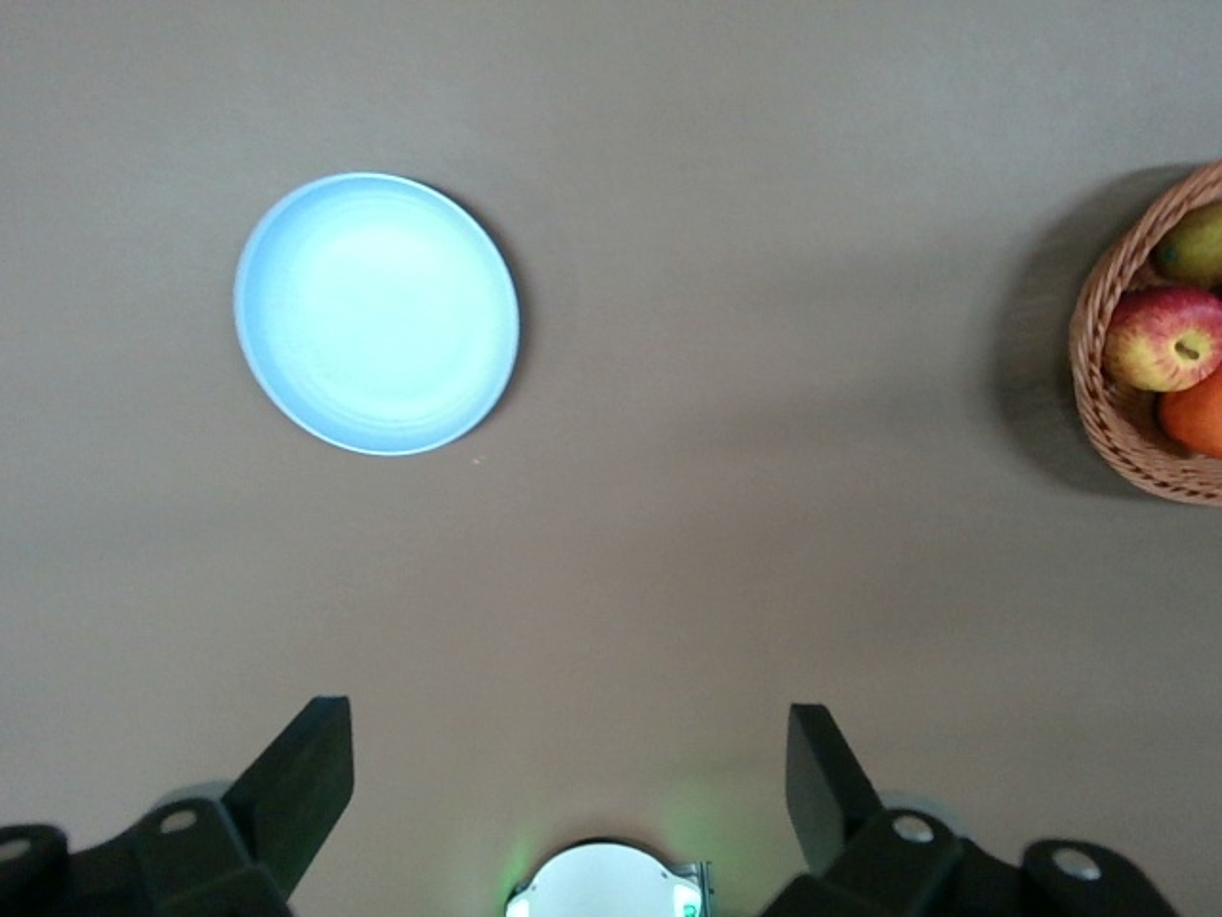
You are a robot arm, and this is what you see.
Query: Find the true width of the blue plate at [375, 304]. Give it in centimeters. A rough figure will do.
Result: Just about 20 cm.
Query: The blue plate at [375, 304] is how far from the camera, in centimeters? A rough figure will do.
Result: 54 cm, roughly.
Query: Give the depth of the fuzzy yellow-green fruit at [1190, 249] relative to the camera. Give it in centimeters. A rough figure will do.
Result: Estimated at 48 cm.
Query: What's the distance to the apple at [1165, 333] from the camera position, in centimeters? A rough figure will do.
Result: Estimated at 48 cm.
